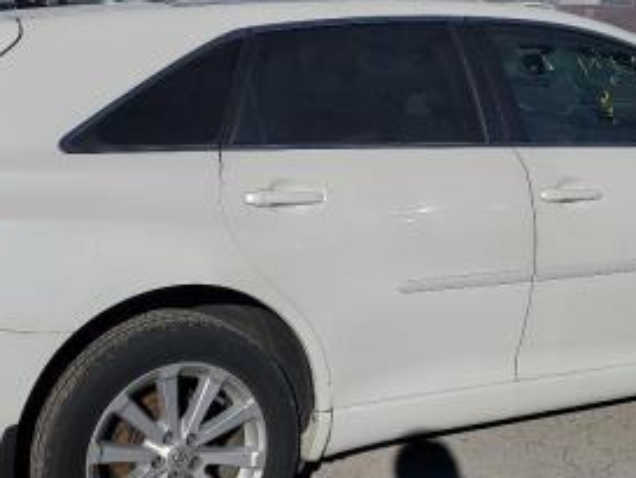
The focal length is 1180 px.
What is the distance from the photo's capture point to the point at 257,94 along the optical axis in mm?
3514

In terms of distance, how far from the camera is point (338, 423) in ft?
11.7

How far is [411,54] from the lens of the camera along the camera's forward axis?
382cm

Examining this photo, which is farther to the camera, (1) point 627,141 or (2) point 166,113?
(1) point 627,141

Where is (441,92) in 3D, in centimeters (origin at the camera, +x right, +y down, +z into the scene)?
(40, -47, 381)

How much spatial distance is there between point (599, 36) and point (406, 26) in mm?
781

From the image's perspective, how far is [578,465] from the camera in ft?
14.0

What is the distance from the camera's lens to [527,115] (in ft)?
12.8

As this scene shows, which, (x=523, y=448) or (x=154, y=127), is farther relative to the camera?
(x=523, y=448)

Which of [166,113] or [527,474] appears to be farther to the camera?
[527,474]

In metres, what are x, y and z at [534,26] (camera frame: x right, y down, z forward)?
(0.74, -0.72, 4.06)

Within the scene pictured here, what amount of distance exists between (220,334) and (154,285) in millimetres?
244

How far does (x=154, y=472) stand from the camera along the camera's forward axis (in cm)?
328

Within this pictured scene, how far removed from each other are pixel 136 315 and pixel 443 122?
119 cm

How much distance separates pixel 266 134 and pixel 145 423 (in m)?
0.91

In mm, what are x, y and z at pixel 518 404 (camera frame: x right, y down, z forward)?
(661, 547, 3901)

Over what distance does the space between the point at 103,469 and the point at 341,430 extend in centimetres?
75

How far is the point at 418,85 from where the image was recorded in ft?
12.4

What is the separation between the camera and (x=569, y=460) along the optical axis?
169 inches

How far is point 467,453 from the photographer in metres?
4.35

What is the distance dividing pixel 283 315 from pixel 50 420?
737 mm
